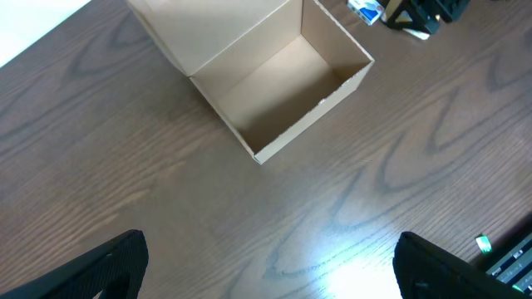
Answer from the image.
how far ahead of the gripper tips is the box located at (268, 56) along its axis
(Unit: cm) 38.7
